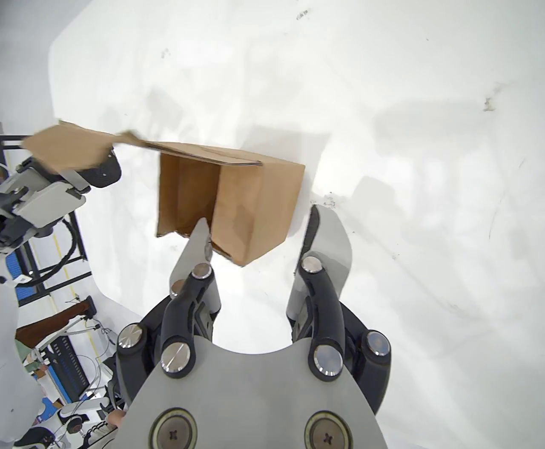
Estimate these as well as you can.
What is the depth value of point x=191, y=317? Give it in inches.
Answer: approx. 2.7 inches
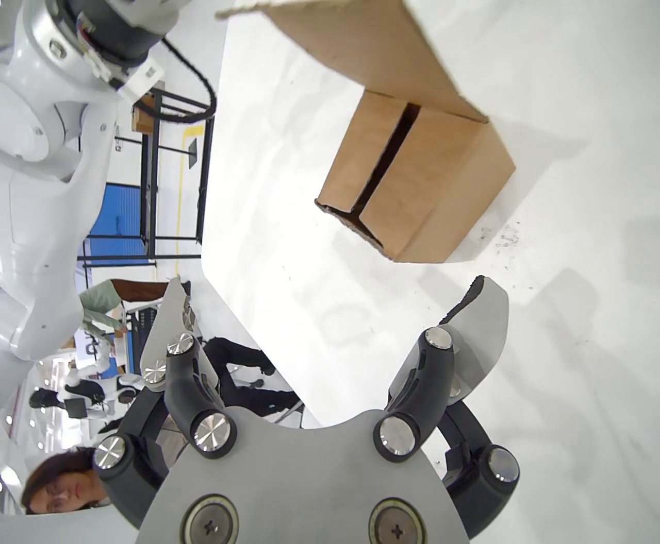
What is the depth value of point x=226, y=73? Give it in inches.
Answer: approx. 19.2 inches
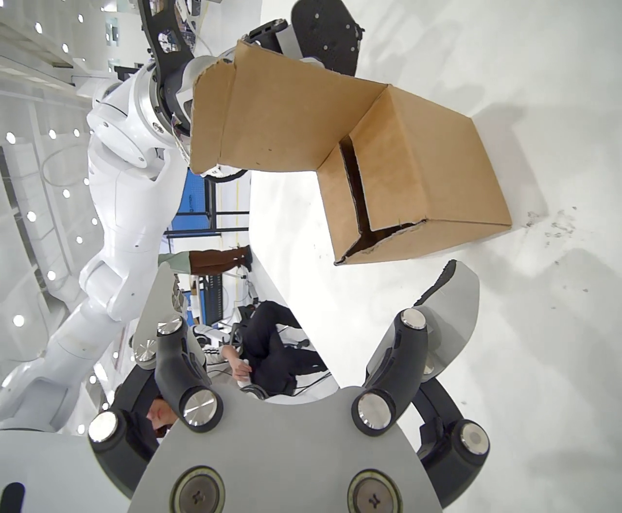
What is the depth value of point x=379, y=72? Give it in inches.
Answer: approx. 8.4 inches
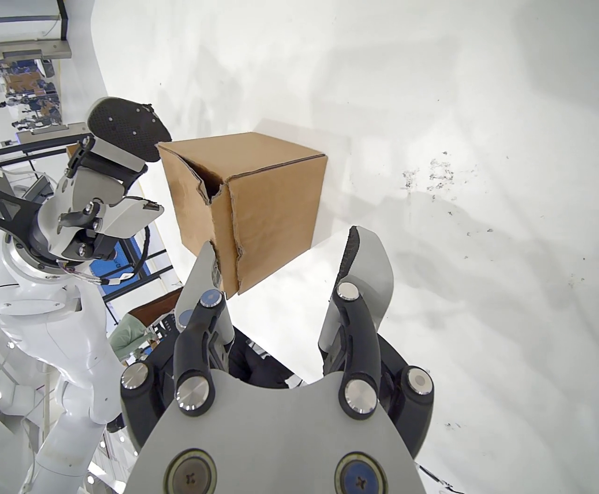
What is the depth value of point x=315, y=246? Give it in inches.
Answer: approx. 7.7 inches
